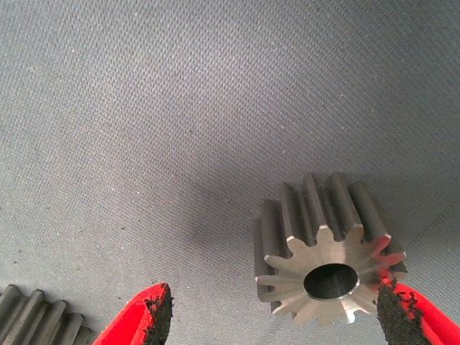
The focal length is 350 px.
Teleop here, how wide is the flared-tooth steel gear at (x=325, y=249) so I can set the jaws? Answer: 3.9 cm
For this image, determine the depth of the flared-tooth steel gear at (x=325, y=249). Answer: 8.9 cm
